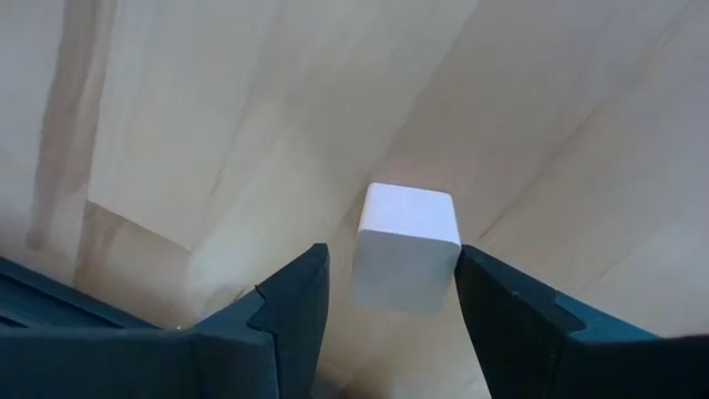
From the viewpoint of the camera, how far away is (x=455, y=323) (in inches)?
5.65

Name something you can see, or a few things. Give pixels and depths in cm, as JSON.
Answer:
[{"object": "pale tan cube", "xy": [404, 246], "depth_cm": 9.8}]

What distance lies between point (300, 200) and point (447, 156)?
0.051m

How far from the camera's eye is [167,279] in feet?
0.482

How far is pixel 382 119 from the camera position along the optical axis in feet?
0.360

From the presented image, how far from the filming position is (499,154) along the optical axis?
0.112 meters

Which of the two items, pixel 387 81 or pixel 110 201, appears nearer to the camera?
pixel 387 81

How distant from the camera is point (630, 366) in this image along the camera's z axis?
4.4cm

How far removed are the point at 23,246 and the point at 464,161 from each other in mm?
178

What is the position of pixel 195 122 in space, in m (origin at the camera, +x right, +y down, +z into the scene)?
(-0.053, -0.026, 0.116)

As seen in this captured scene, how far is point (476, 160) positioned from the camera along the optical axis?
0.113 metres

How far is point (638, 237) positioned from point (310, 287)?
0.113 meters

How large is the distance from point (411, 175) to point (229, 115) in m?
0.061

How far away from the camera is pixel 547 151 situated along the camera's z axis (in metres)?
0.110

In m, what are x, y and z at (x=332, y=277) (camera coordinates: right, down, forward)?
(-0.010, 0.029, 0.138)

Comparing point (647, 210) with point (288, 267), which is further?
point (647, 210)

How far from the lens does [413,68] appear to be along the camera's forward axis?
103mm
